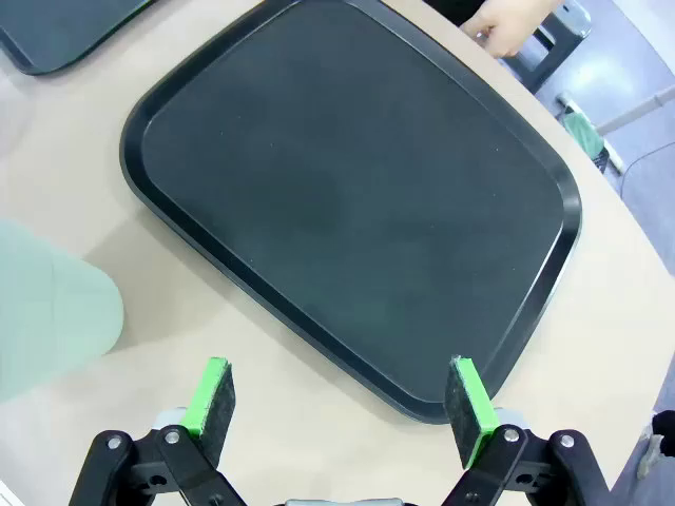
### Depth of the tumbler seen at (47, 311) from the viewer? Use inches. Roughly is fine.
roughly 5 inches

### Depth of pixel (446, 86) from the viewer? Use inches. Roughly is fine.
roughly 12 inches

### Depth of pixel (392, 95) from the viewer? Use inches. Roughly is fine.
roughly 12 inches

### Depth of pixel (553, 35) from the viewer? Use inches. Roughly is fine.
roughly 44 inches

